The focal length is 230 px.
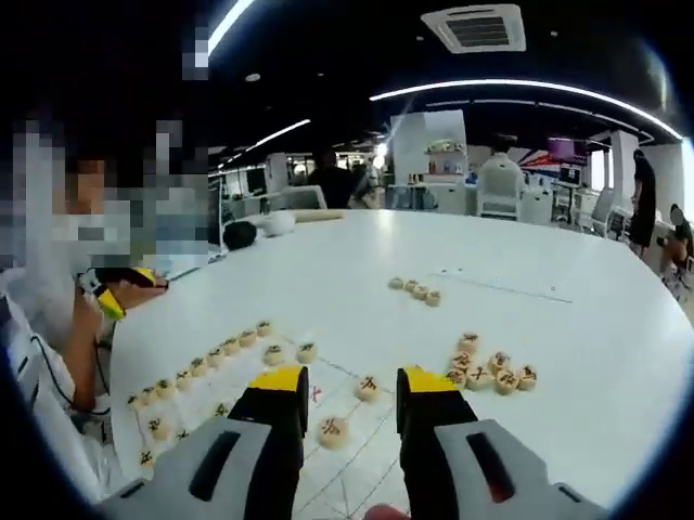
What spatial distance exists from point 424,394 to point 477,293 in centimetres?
31.2

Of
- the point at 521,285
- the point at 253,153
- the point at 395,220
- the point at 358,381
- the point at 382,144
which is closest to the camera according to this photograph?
the point at 358,381

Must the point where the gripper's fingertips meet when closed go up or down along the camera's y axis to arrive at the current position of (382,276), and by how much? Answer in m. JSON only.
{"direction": "up", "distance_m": 0.026}

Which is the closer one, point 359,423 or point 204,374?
point 359,423

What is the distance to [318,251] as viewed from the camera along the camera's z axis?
63.1 cm

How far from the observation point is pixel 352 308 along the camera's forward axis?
0.352 meters

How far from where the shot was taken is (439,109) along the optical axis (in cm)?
392.4

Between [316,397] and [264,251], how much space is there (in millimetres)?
573

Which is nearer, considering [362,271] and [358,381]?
[358,381]

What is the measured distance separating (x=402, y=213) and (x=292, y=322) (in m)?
0.795

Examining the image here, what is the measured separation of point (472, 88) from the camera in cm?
300.2

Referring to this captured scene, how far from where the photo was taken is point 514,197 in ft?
6.103

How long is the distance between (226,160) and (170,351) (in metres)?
6.231

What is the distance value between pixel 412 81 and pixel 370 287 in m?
4.166

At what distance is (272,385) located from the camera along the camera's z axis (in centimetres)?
8.1

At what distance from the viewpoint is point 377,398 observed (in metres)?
0.193

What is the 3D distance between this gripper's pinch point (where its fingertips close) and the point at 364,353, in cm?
13.9

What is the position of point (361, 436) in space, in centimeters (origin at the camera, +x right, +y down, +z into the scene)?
(0.9, 15.1, 15.5)

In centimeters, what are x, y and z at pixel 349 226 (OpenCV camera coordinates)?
(-0.8, -13.4, 87.2)

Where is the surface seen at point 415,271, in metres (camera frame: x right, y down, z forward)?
(0.128, 0.019, 0.446)

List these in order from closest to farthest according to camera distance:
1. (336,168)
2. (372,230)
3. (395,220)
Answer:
(372,230), (395,220), (336,168)

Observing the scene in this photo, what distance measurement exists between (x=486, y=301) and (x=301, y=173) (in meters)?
5.458

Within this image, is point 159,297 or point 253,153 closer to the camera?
point 159,297

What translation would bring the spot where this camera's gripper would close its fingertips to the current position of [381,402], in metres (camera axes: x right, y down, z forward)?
(0.017, 0.080, 0.060)

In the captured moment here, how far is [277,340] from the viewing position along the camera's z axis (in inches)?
11.42

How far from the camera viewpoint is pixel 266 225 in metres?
0.878

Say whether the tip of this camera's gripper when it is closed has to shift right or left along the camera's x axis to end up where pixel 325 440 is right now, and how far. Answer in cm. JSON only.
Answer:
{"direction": "left", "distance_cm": 3.3}
